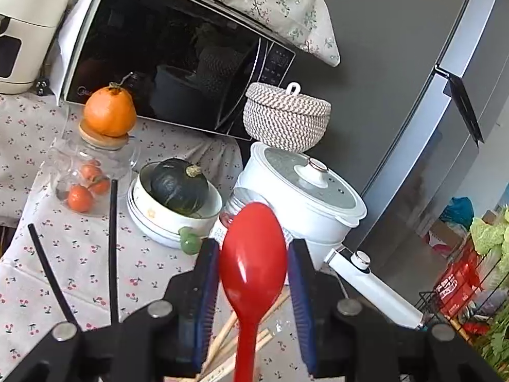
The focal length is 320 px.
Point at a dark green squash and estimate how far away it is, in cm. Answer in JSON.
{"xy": [179, 185], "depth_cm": 47.9}
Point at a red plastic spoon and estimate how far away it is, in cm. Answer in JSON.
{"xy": [253, 253], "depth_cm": 11.6}
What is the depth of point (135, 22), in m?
0.464
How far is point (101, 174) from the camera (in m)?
0.498
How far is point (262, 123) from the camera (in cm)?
56.7
